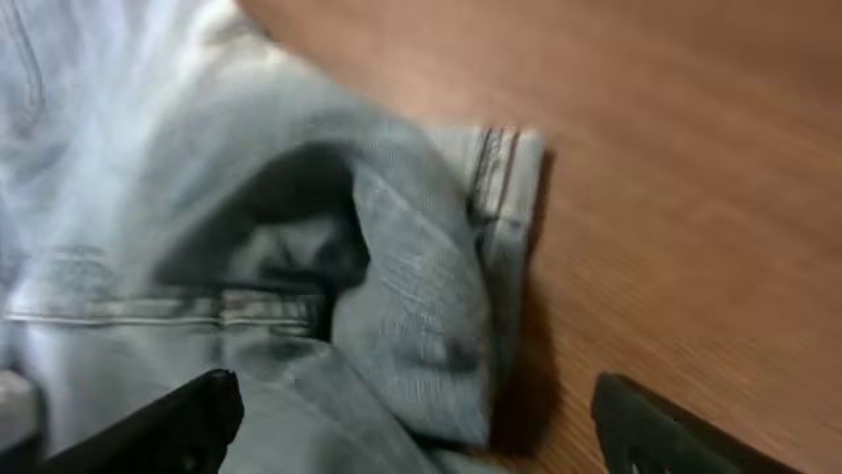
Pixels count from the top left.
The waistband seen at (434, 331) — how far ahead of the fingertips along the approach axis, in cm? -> The waistband seen at (434, 331) lies ahead of the gripper tips, along the gripper axis, by 3.8 centimetres.
